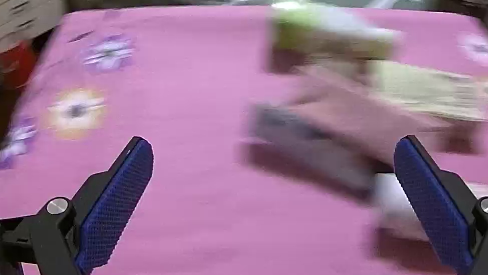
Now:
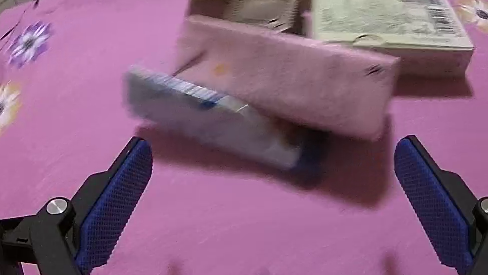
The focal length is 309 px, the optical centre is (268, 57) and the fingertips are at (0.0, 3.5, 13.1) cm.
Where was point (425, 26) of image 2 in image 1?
[454, 100]
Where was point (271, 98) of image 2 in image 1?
[364, 137]
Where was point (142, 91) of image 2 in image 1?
[267, 119]
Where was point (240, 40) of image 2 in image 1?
[346, 96]
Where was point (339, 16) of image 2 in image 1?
[393, 85]
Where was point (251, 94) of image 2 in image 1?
[352, 133]
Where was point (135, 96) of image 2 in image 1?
[257, 123]
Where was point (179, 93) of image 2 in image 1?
[298, 125]
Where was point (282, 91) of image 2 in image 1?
[370, 134]
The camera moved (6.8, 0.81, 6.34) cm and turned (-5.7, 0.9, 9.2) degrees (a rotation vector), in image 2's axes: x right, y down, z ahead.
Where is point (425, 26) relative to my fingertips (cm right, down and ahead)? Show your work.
In image 1: (454, 100)
Lens distortion: too large to triangulate
Depth by eye: about 20.1 cm
Right of the camera: about 11.3 cm
Down from the camera: about -2.2 cm
From the fingertips = (right, down, depth) - fingertips = (11.3, -2.2, 20.1) - (0.0, 3.5, 13.1) = (11.3, -5.7, 7.0) cm
Between the fingers? no
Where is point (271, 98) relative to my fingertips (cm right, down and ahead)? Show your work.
In image 1: (364, 137)
Lens distortion: too large to triangulate
Depth by eye: about 15.2 cm
Right of the camera = (x - centre x) * depth / focal length = (271 - 268) * 15.2 / 309 = 0.1 cm
Down from the camera = (y - centre y) * depth / focal length = (98 - 57) * 15.2 / 309 = 2.0 cm
From the fingertips = (right, down, depth) - fingertips = (0.1, 2.0, 15.2) - (0.0, 3.5, 13.1) = (0.1, -1.5, 2.1) cm
Between the fingers? no
